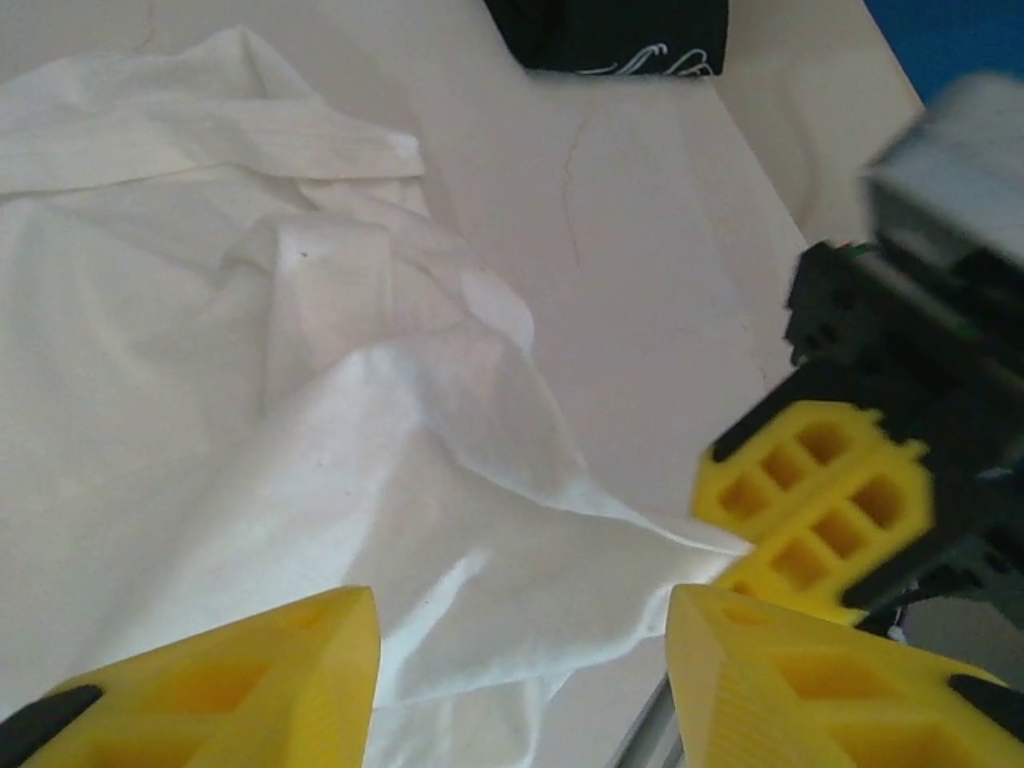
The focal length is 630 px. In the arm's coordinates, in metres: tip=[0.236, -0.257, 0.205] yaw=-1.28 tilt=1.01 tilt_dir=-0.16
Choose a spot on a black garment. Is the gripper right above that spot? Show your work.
Black garment: at (564, 36)
Where the gripper would land: (239, 647)
Gap right in the image ≈ 0.136 m
Gap up in the image ≈ 0.380 m
Image right, in the arm's axes = (cos(yaw), sin(yaw)) = (cos(-1.28), sin(-1.28)) = (0.287, -0.958)
Image up, in the arm's axes = (-sin(yaw), cos(yaw)) = (0.958, 0.287)
Move = gap right * image right + gap up * image up = 0.136 * (0.287, -0.958) + 0.380 * (0.958, 0.287) = (0.403, -0.021) m
Target = tip + move = (0.236, -0.257) + (0.403, -0.021) = (0.639, -0.278) m
Length of the move = sqrt(0.403^2 + (-0.021)^2) = 0.404 m
Lined up (within 0.02 m)? 0.404 >= 0.02, so no
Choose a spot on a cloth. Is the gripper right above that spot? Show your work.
Cloth: at (349, 431)
Where the gripper would land: (239, 647)
Gap right in the image ≈ -0.002 m
Gap up in the image ≈ 0.054 m
Image right, in the arm's axes = (cos(yaw), sin(yaw)) = (cos(-1.28), sin(-1.28)) = (0.287, -0.958)
Image up, in the arm's axes = (-sin(yaw), cos(yaw)) = (0.958, 0.287)
Move = gap right * image right + gap up * image up = -0.002 * (0.287, -0.958) + 0.054 * (0.958, 0.287) = (0.051, 0.017) m
Target = tip + move = (0.236, -0.257) + (0.051, 0.017) = (0.287, -0.240) m
Length of the move = sqrt(0.051^2 + 0.017^2) = 0.054 m
Lined up (within 0.02 m)? 0.054 >= 0.02, so no
